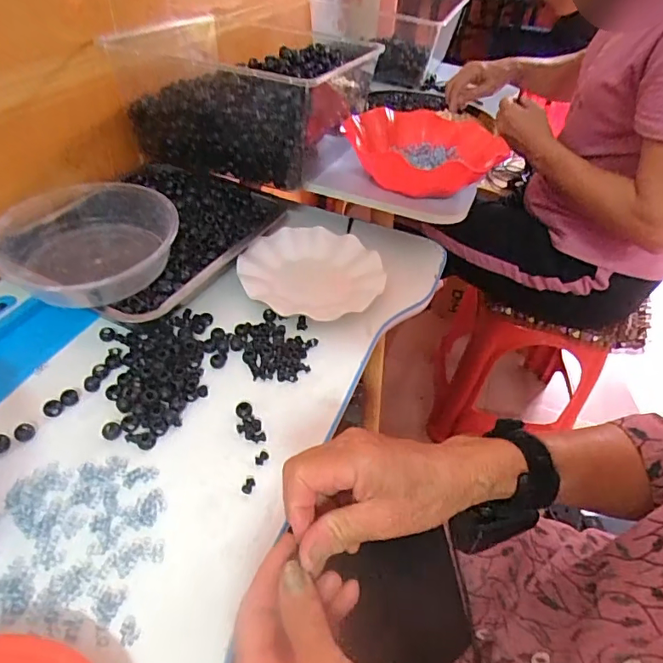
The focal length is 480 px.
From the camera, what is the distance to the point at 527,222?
0.837 meters

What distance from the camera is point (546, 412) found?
133.3cm

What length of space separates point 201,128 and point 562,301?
0.654 metres

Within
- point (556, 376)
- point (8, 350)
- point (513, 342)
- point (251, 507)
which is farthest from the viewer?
point (556, 376)

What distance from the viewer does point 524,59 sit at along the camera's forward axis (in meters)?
0.937

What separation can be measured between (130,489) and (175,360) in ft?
0.449

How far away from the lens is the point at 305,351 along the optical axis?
529mm

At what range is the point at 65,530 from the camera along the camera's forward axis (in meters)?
0.374

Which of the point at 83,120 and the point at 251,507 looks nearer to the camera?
the point at 251,507

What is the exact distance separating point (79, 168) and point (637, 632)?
0.724 m

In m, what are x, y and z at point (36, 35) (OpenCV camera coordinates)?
(-0.329, -0.331, 0.538)

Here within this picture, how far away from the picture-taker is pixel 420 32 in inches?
42.77

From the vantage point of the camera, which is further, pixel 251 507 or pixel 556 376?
pixel 556 376

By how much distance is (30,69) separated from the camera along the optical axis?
547mm

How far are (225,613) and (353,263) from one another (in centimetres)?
42.2

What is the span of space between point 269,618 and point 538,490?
0.195m

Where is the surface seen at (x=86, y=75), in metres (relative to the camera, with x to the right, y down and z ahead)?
(-0.301, -0.315, 0.592)

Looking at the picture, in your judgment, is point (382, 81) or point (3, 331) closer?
point (3, 331)

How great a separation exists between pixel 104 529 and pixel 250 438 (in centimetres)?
13.6

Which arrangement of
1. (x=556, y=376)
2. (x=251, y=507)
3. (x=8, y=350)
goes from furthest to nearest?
1. (x=556, y=376)
2. (x=8, y=350)
3. (x=251, y=507)

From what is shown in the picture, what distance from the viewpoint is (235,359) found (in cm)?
51.2

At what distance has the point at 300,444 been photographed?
44.9 centimetres

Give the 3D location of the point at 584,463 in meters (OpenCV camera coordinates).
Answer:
(0.177, 0.093, 0.338)
